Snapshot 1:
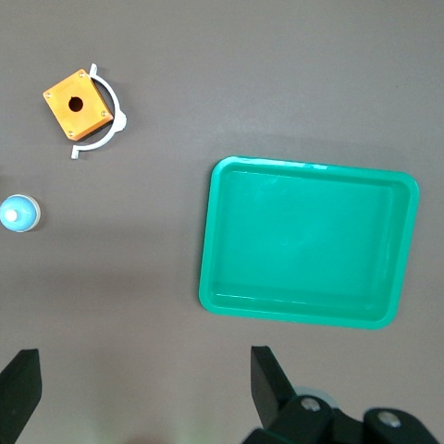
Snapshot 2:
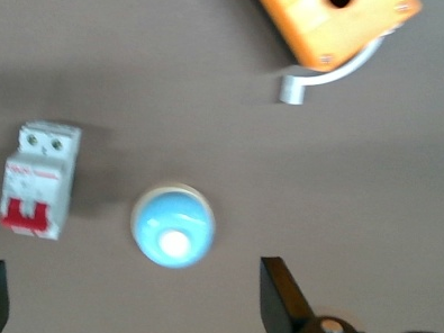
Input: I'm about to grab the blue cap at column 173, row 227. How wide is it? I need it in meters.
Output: 0.065m
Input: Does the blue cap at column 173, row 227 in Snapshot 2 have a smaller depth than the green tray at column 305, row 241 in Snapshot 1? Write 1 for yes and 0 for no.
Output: 1
